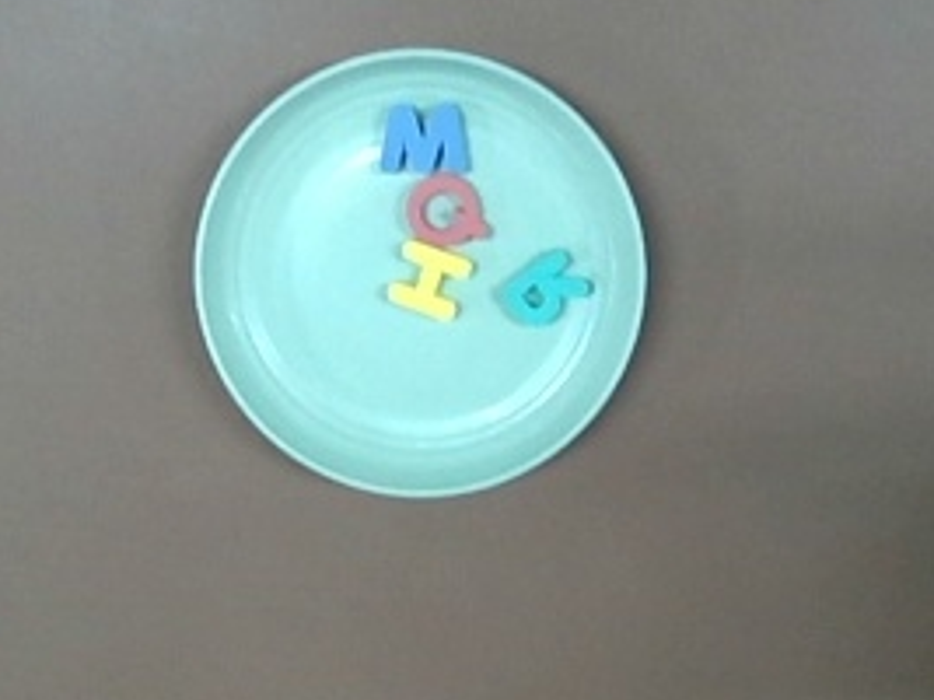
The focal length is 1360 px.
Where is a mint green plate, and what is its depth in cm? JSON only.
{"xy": [400, 404], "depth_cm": 63.4}
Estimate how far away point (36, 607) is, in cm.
67.0
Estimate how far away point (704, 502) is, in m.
0.641
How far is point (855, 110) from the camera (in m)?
0.600
